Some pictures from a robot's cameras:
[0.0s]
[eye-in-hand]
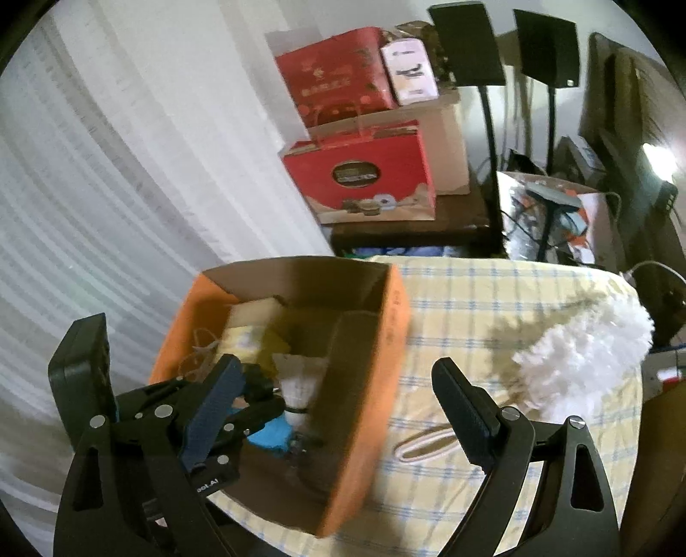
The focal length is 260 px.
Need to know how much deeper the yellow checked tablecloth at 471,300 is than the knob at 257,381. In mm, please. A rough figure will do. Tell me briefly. The yellow checked tablecloth at 471,300 is farther by 78 millimeters.
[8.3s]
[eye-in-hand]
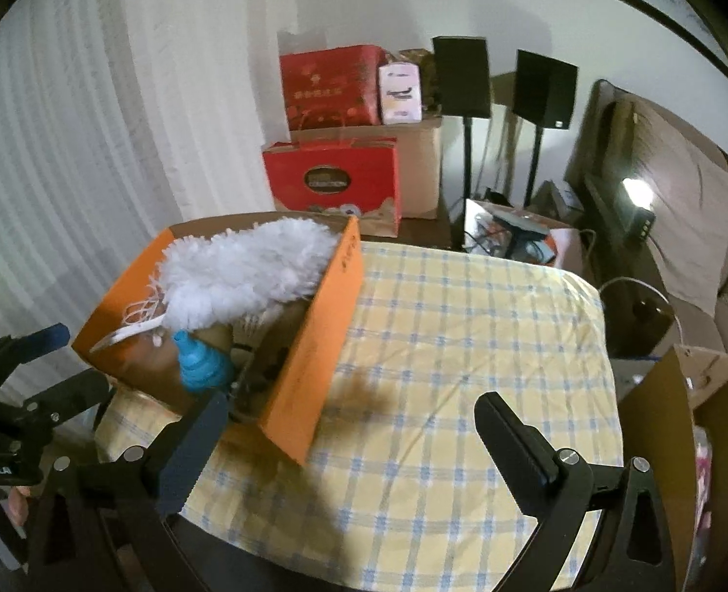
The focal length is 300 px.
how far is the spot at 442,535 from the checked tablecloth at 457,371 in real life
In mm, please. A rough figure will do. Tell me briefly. approx 157 millimeters
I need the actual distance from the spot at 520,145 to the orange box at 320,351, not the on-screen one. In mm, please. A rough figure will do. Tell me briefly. Roughly 1029 millimeters in a straight line.
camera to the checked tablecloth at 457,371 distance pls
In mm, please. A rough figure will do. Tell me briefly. 279 millimeters or so.
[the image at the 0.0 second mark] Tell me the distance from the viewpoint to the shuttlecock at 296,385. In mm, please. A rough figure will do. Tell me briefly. The camera is 261 millimeters from the shuttlecock at 296,385.
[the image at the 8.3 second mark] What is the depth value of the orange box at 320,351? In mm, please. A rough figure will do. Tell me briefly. It's roughly 236 millimeters from the lens.
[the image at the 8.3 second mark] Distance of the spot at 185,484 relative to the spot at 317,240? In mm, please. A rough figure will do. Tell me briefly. 249 millimeters
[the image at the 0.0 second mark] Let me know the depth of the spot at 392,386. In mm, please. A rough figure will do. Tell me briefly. Depth: 238 millimeters.
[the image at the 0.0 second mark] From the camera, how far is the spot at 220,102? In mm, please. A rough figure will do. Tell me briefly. 340 millimeters.
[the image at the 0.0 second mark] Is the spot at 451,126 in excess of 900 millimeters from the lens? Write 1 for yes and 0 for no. 0
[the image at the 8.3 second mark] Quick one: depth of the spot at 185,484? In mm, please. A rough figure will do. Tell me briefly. The depth is 61 millimeters.
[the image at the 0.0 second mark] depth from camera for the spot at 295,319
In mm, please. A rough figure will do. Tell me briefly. Close to 357 millimeters.
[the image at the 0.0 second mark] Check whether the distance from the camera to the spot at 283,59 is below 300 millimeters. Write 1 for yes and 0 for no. 0
